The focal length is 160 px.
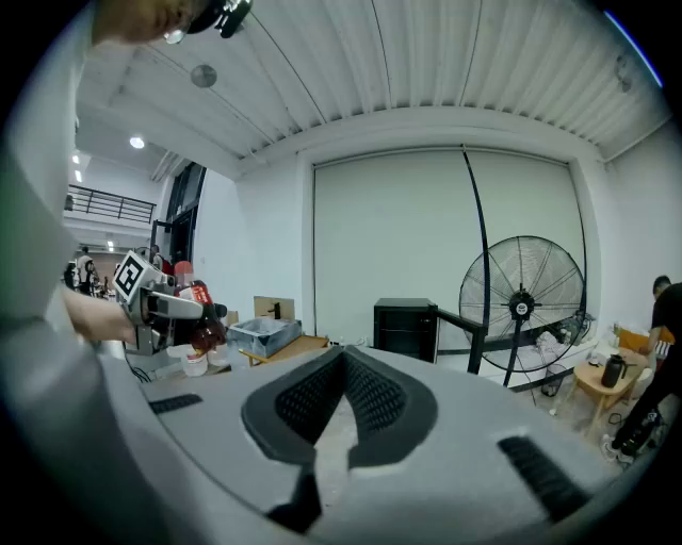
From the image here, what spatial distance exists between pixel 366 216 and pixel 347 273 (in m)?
0.621

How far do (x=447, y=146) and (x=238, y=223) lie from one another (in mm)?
2753

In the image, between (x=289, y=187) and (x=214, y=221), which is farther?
(x=214, y=221)

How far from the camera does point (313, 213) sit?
1809 mm

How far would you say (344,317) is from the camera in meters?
1.661

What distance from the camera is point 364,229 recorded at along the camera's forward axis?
1.621m

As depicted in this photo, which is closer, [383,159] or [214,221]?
[383,159]

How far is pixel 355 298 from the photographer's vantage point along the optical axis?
1.632 metres

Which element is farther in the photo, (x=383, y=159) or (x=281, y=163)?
(x=281, y=163)

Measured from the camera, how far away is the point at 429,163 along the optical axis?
141.7 cm

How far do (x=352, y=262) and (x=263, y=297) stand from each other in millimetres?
1082

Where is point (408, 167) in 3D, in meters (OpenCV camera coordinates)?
(0.705, -1.094, 1.488)

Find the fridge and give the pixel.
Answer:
[405, 328]

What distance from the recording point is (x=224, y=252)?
201.5 centimetres

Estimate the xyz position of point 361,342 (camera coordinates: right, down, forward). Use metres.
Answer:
(0.186, 0.720, 1.499)

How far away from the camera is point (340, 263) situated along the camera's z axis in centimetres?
169.1

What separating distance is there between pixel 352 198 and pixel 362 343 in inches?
59.50

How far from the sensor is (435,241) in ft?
4.617
